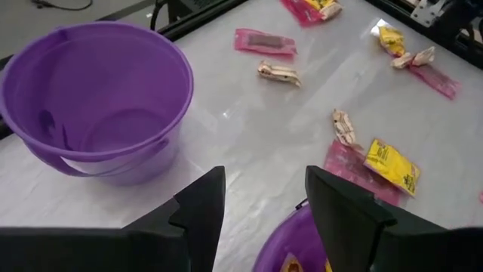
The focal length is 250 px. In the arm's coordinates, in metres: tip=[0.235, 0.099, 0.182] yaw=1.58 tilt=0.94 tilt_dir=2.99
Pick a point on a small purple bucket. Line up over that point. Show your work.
Small purple bucket: pixel (294, 239)
Where the gripper would land: (216, 248)
Error right in the image ≈ 0.035 m
Error up in the image ≈ -0.012 m, after correcting for the viewing angle (in raw pixels, the point is above the landing spot)
Image right, in the arm's axes = (cos(yaw), sin(yaw)) = (cos(1.58), sin(1.58)) = (-0.009, 1.000)
Image up, in the arm's axes = (-sin(yaw), cos(yaw)) = (-1.000, -0.009)
Move = error right × image right + error up × image up = 0.035 × (-0.009, 1.000) + (-0.012) × (-1.000, -0.009) = (0.012, 0.035) m
Goal = tip + move = (0.235, 0.099) + (0.012, 0.035) = (0.247, 0.134) m
Length of the move = √(0.012² + 0.035²) = 0.037 m
Already lined up (within 0.02 m)? 0.037 ≥ 0.02, so no
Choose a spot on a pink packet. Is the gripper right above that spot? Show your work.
Pink packet: pixel (344, 159)
Where the gripper would land: (216, 248)
Error right in the image ≈ 0.173 m
Error up in the image ≈ 0.121 m
Image right, in the arm's axes = (cos(yaw), sin(yaw)) = (cos(1.58), sin(1.58)) = (-0.009, 1.000)
Image up, in the arm's axes = (-sin(yaw), cos(yaw)) = (-1.000, -0.009)
Move = error right × image right + error up × image up = 0.173 × (-0.009, 1.000) + 0.121 × (-1.000, -0.009) = (-0.123, 0.172) m
Goal = tip + move = (0.235, 0.099) + (-0.123, 0.172) = (0.112, 0.271) m
Length of the move = √((-0.123)² + 0.172²) = 0.211 m
Lined up (within 0.02 m)? 0.211 ≥ 0.02, so no
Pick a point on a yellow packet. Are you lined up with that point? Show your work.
Yellow packet: pixel (386, 162)
Where the gripper would land: (216, 248)
Error right in the image ≈ 0.235 m
Error up in the image ≈ 0.120 m
Image right, in the arm's axes = (cos(yaw), sin(yaw)) = (cos(1.58), sin(1.58)) = (-0.009, 1.000)
Image up, in the arm's axes = (-sin(yaw), cos(yaw)) = (-1.000, -0.009)
Move = error right × image right + error up × image up = 0.235 × (-0.009, 1.000) + 0.120 × (-1.000, -0.009) = (-0.122, 0.234) m
Goal = tip + move = (0.235, 0.099) + (-0.122, 0.234) = (0.113, 0.333) m
Length of the move = √((-0.122)² + 0.234²) = 0.264 m
Lined up (within 0.02 m)? 0.264 ≥ 0.02, so no
